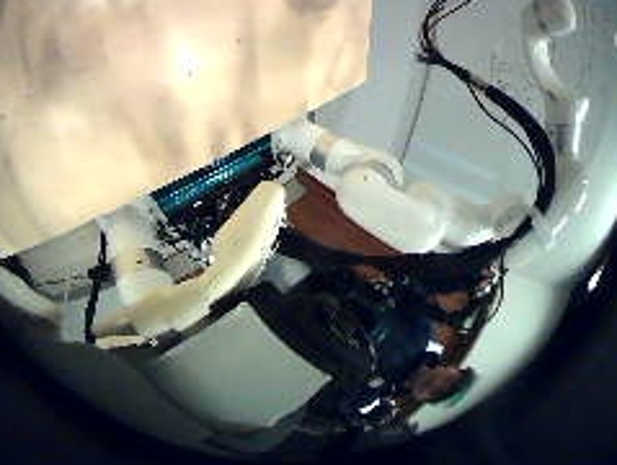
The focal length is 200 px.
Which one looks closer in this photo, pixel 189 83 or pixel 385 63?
pixel 189 83

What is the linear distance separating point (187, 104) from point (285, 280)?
0.698 m

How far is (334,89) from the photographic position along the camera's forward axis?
1.482ft

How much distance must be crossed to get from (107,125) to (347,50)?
59.5cm

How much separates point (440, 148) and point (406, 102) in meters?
0.353

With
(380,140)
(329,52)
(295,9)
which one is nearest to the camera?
(295,9)

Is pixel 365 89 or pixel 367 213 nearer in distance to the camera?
pixel 367 213

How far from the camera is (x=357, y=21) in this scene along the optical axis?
0.320 m

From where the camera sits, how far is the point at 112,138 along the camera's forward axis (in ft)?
0.590

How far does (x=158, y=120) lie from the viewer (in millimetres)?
207

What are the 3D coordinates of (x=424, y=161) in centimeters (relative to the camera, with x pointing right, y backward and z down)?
(75.3, -114.7, -35.8)

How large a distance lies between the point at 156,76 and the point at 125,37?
2.77 inches

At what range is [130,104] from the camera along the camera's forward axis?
162mm

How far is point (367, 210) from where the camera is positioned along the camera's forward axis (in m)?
0.344

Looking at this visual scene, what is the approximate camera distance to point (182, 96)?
20.3cm

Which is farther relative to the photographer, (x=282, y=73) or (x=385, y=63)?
(x=385, y=63)

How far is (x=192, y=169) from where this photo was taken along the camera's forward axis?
1.051ft

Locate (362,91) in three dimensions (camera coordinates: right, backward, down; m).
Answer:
(0.377, -0.993, -0.816)

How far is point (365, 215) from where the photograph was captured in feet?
1.149

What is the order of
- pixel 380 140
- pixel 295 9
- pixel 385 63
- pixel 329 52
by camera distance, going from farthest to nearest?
pixel 380 140, pixel 385 63, pixel 329 52, pixel 295 9

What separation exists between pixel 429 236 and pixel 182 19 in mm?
475

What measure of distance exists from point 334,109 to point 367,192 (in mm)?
1203

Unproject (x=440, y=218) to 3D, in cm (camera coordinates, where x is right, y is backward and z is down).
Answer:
(19.6, -28.9, 0.3)
